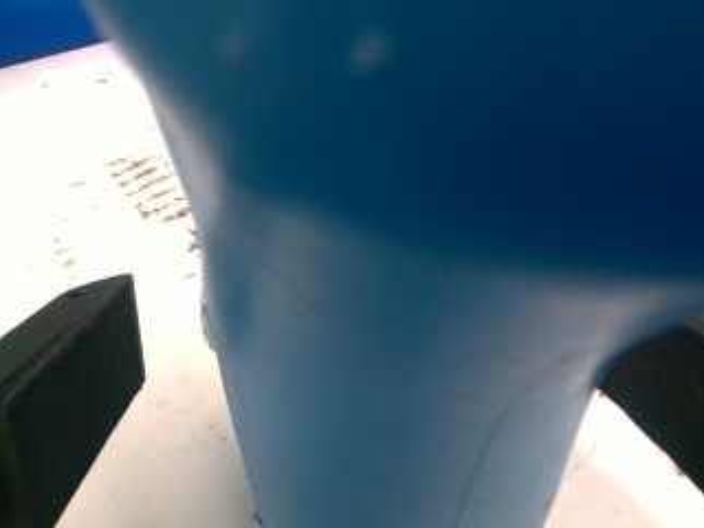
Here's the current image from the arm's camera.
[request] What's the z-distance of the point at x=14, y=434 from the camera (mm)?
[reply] Somewhere near 58 millimeters.
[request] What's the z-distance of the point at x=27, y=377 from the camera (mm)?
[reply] Somewhere near 61 millimeters.
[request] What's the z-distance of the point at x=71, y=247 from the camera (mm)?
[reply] Somewhere near 216 millimeters.
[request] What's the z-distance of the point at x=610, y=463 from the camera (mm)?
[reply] Somewhere near 154 millimeters.
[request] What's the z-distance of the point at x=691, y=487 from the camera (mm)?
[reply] Somewhere near 150 millimeters.
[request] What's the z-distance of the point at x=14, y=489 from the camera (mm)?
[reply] Somewhere near 59 millimeters.
